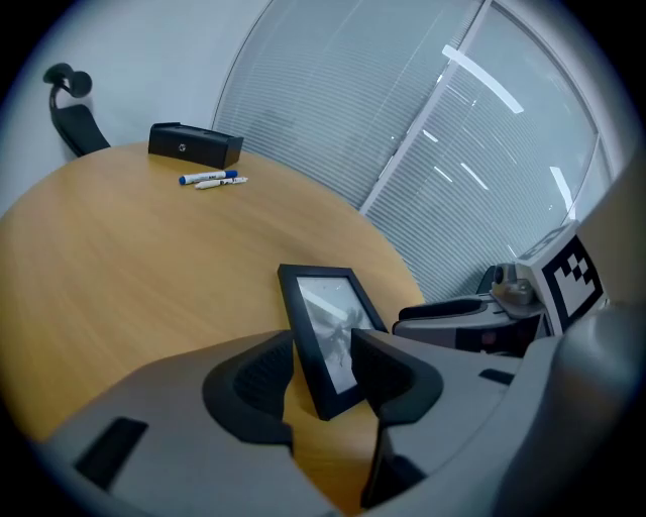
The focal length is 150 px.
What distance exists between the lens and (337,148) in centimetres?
63.4

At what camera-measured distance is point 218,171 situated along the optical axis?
31.3 centimetres

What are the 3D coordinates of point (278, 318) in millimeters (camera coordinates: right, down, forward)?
(-45, 59, 139)

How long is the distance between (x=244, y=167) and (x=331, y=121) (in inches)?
18.86

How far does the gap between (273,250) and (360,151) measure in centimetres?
67.7

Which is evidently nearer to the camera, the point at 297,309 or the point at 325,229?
the point at 297,309

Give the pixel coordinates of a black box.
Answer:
(194,144)

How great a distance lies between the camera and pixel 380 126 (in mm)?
534

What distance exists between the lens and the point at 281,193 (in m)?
0.376

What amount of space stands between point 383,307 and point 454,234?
2.501 ft

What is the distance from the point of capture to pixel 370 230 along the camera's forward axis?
505mm

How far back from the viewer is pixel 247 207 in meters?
0.255

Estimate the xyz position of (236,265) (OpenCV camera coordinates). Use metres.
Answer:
(-0.099, 0.008, 0.159)

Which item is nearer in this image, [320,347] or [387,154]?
[320,347]

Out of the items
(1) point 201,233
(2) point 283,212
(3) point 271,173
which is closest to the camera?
(1) point 201,233

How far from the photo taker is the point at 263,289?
0.155 metres

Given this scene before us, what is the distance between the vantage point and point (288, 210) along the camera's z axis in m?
0.317

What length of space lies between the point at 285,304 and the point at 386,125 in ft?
2.631
